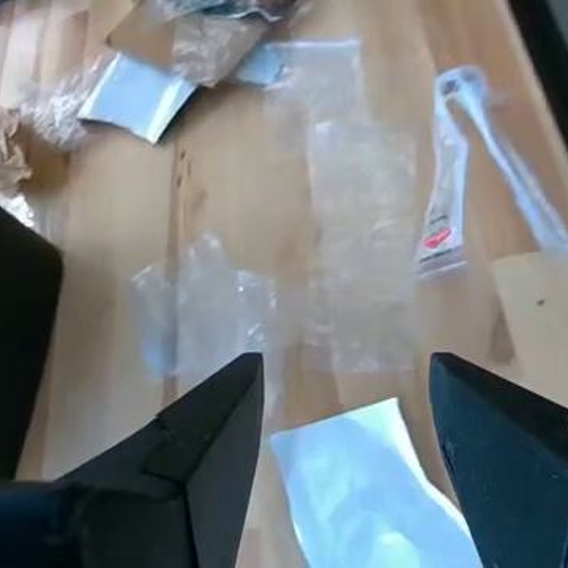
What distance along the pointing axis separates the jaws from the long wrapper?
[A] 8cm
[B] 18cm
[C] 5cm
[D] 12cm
B
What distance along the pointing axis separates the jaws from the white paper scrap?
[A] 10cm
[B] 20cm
A
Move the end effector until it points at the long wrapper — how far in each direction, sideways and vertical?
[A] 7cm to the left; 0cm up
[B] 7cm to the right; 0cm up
B
